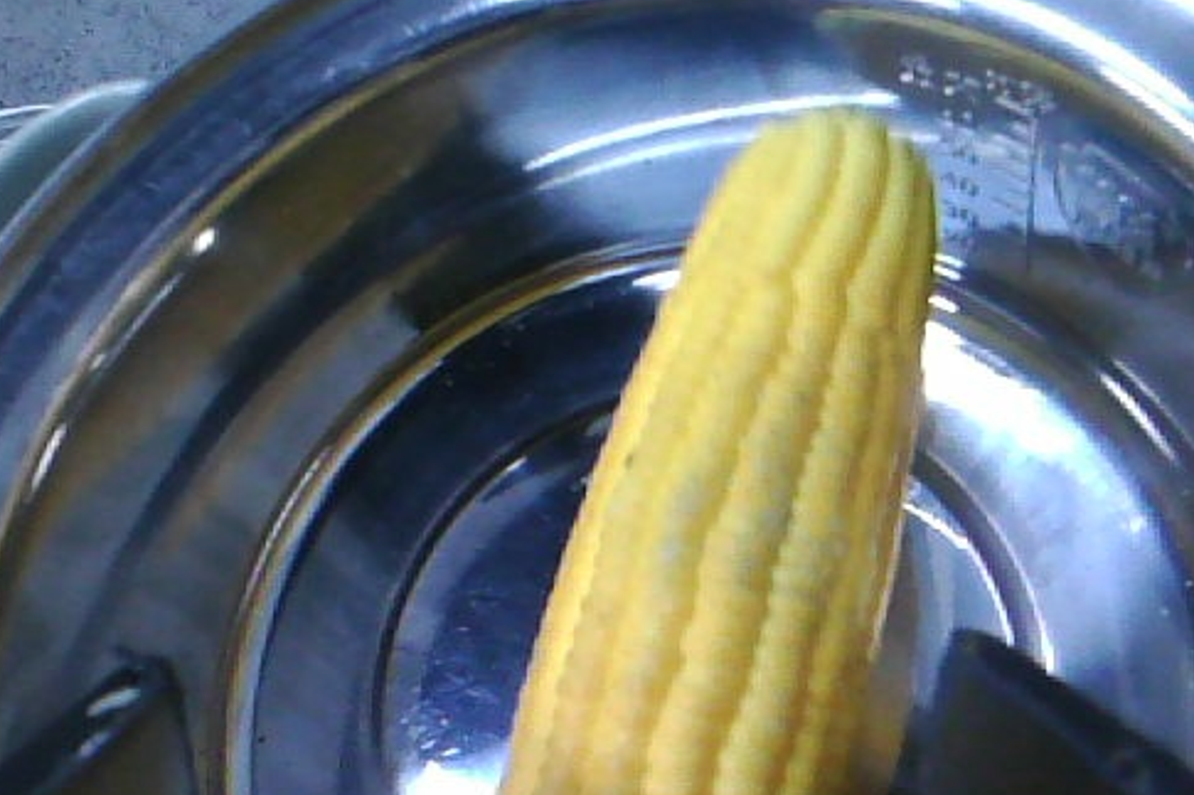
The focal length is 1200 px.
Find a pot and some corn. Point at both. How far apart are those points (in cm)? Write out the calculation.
Pot: pixel (257, 409), depth ≈ 23.6 cm
Corn: pixel (673, 788), depth ≈ 15.7 cm
Difference across the image ≈ 8.8 cm
Depth difference = 23.6 − 15.7 = 7.9 cm
Total distance = √(difference across the image² + depth difference²) = √(8.8² + 7.9²) = 11.8 cm
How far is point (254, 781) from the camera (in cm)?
23.1
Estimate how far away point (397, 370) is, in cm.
25.2
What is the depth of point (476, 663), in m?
0.248
